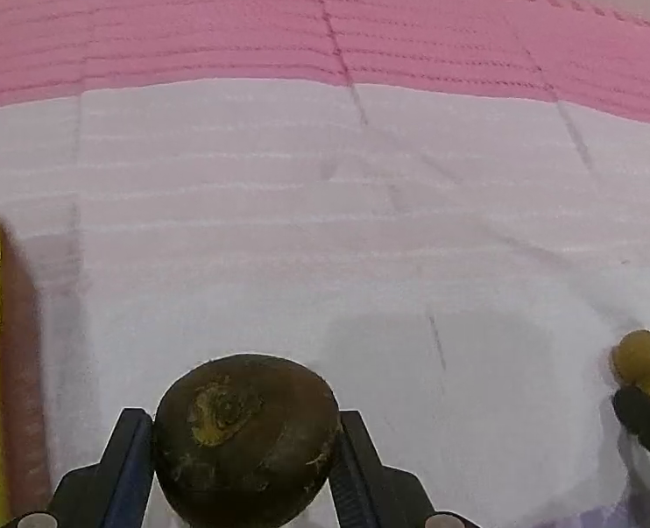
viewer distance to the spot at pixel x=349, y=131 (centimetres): 28
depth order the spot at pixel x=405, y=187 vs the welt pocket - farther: No welt pocket in this image
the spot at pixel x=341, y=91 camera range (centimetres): 30
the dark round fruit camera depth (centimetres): 10
